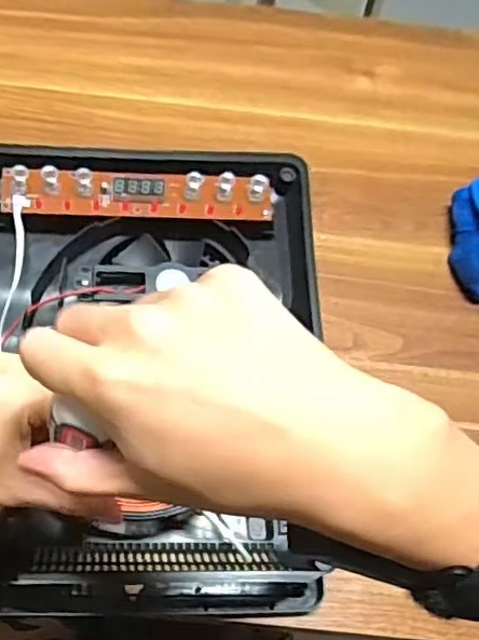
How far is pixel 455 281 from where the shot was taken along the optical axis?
2.080 feet

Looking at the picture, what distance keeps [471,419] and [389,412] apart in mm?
383

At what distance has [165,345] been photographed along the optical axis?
222 millimetres

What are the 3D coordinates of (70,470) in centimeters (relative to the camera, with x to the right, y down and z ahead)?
(-6.7, 6.0, 24.3)

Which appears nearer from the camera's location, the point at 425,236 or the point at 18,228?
the point at 18,228

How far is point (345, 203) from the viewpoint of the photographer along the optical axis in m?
0.65

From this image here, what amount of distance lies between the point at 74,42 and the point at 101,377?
21.56 inches

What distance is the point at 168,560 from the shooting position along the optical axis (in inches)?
17.10

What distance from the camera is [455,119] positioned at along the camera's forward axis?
2.425 ft

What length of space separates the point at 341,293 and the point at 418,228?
101 millimetres

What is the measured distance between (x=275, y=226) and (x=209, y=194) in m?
0.07

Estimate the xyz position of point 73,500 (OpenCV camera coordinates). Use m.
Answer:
(-0.083, 0.091, 0.305)

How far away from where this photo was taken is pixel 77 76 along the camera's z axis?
0.67 metres

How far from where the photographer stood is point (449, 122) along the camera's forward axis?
0.73m

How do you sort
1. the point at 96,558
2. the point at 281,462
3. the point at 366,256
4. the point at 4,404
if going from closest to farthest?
the point at 281,462 → the point at 4,404 → the point at 96,558 → the point at 366,256

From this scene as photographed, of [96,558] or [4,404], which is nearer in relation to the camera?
[4,404]

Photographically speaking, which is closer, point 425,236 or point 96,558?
point 96,558

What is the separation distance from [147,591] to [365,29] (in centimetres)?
60.2

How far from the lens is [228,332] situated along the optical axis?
22.9cm

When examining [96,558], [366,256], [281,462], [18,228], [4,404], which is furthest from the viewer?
[366,256]

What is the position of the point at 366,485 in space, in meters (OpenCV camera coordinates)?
(0.041, 0.056, 0.214)

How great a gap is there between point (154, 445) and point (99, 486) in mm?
42

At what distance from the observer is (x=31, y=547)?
40.5cm
